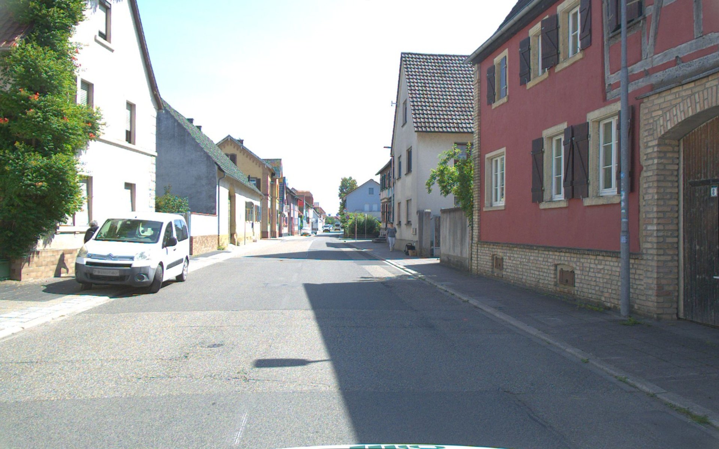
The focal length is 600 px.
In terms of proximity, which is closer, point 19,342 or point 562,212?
point 19,342

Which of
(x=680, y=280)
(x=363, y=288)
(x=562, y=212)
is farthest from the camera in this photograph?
(x=363, y=288)

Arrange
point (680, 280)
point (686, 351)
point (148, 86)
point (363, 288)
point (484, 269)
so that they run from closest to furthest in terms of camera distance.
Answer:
point (686, 351)
point (680, 280)
point (363, 288)
point (484, 269)
point (148, 86)

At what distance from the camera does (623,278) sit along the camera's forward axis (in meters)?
9.79

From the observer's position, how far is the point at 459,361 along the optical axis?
6965 millimetres

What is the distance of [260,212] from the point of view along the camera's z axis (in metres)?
62.4

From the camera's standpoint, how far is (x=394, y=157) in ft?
126

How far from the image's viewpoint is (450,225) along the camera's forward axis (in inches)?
879

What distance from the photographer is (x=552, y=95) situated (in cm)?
1310

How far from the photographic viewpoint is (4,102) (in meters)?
13.9

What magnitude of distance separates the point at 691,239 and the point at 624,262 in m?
1.02

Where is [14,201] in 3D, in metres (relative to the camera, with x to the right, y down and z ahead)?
(-8.20, -0.43, 14.12)

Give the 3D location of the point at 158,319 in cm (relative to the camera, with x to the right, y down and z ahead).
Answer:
(-334, 152, 977)

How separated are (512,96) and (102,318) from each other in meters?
10.9

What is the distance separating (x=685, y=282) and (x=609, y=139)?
331cm

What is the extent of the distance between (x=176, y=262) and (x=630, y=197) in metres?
10.7

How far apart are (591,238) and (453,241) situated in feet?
34.0

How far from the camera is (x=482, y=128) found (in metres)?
18.1

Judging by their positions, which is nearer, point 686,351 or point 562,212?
point 686,351

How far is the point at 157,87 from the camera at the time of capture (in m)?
22.5

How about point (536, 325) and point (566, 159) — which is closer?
point (536, 325)

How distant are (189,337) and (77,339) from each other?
147 cm

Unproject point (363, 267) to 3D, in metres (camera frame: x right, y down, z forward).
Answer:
(-0.07, 1.62, 21.97)
